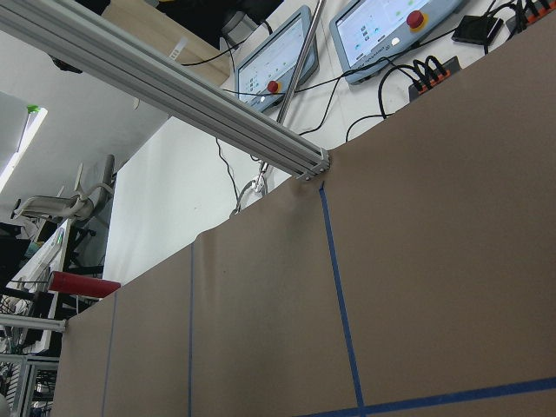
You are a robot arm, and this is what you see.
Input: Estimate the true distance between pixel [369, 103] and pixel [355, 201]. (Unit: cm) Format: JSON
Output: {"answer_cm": 27.9}
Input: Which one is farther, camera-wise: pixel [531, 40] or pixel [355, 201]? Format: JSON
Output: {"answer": "pixel [355, 201]"}
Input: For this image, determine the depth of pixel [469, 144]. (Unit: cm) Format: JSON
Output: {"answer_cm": 51.9}
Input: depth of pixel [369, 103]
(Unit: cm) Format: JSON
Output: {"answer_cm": 81.1}
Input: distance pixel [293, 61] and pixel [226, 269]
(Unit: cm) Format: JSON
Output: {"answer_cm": 54.5}
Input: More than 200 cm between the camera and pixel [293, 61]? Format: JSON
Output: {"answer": false}
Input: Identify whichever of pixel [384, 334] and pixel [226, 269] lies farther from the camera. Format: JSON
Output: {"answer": "pixel [226, 269]"}
